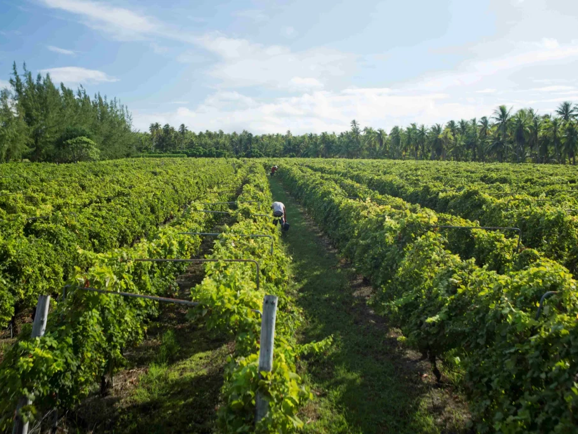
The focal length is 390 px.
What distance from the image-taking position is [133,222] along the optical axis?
15.1 meters

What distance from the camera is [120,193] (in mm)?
19765

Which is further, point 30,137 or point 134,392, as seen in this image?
point 30,137

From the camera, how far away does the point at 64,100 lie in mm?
71459

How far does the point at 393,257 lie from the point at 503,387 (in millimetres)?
4823

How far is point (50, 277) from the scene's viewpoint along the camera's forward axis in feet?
29.4

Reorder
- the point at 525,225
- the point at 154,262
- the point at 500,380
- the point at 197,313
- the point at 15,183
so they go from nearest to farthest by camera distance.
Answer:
the point at 500,380, the point at 197,313, the point at 154,262, the point at 525,225, the point at 15,183

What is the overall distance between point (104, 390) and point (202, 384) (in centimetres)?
158

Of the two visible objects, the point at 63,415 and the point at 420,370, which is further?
the point at 420,370

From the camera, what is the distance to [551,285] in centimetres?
519

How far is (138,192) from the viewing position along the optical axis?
61.7 feet

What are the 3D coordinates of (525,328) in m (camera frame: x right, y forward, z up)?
(2.68, 4.46, -1.27)

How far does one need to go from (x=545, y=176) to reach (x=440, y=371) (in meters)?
27.9

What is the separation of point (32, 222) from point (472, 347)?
12.0m

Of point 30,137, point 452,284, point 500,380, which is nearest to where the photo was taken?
point 500,380

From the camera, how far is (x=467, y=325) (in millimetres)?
5727

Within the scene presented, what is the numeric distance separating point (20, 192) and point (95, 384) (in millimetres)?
14443

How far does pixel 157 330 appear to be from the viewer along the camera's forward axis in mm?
8523

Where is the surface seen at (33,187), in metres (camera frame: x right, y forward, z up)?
(-13.29, 19.88, 1.51)

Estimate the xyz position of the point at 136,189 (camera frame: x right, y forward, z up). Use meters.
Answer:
(-7.83, 19.78, 1.40)

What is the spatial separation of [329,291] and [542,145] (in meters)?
73.6

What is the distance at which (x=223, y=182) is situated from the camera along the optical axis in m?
32.9

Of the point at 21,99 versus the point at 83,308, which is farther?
the point at 21,99
